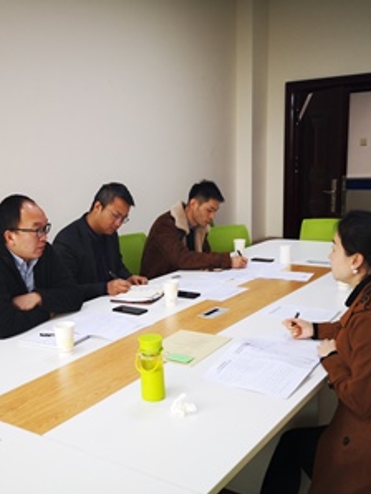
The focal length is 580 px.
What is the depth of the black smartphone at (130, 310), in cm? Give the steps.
Edges: (113, 307), (147, 312)
Physical span across the view ~ 15.3 cm
Span in pixels = sqrt((147 - 113)**2 + (312 - 307)**2) = 34 px
Depth = focal length * physical span / span in pixels = 580 * 15.3 / 34 = 261.0 cm
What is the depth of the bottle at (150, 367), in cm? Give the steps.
Edges: (149, 333), (152, 402)
Physical span across the view ~ 19.6 cm
Span in pixels = sqrt((152 - 149)**2 + (402 - 333)**2) = 69 px
Depth = focal length * physical span / span in pixels = 580 * 19.6 / 69 = 164.8 cm
